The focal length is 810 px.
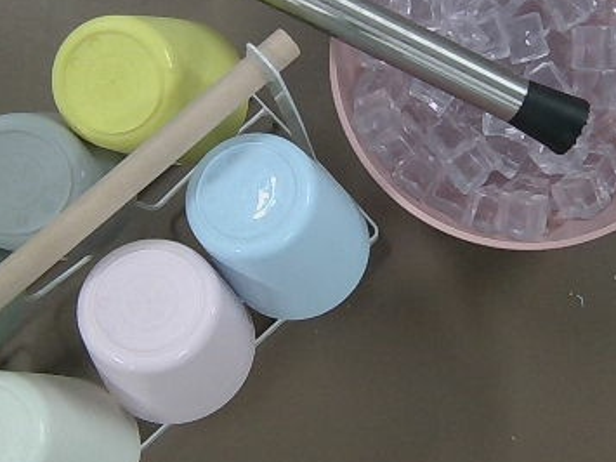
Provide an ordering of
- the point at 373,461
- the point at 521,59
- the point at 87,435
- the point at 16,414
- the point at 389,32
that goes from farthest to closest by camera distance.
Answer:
1. the point at 373,461
2. the point at 521,59
3. the point at 389,32
4. the point at 87,435
5. the point at 16,414

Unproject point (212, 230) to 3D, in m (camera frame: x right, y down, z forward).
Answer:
(-0.039, 0.000, 0.337)

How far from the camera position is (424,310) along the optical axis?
48.2 cm

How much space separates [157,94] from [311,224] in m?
0.086

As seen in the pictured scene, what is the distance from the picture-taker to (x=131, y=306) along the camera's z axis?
334mm

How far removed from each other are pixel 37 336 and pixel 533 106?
317mm

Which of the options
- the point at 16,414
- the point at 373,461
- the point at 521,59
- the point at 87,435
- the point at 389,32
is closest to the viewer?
the point at 16,414

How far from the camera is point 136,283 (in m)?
0.337

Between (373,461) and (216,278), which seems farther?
(373,461)

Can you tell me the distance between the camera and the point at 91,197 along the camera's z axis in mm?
329

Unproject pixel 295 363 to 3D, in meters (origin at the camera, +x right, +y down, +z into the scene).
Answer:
(-0.007, 0.079, 0.484)

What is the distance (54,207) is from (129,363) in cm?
7.4

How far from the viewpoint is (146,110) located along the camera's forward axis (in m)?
0.349

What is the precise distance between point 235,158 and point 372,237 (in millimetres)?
158

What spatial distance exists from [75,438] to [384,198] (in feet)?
0.752

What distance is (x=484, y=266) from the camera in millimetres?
483

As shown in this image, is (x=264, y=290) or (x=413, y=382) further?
(x=413, y=382)

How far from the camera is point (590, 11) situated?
43.5 cm

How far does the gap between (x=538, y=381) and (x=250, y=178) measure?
235mm

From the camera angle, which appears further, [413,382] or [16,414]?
[413,382]

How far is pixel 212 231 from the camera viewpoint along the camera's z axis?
33.7cm

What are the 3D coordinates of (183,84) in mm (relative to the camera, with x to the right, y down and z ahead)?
(-53, -63, 353)

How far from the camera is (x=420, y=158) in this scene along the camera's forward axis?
44.8 cm
